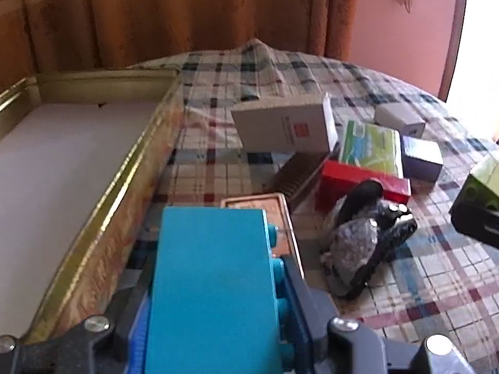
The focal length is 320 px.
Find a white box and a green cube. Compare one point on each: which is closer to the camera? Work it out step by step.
White box: at (295, 122), depth ≈ 23.5 cm
Green cube: at (491, 186), depth ≈ 12.7 cm
Depths: 12.7 < 23.5
Answer: green cube
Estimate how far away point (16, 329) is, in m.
0.14
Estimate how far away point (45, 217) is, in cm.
20.5
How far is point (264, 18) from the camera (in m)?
0.70
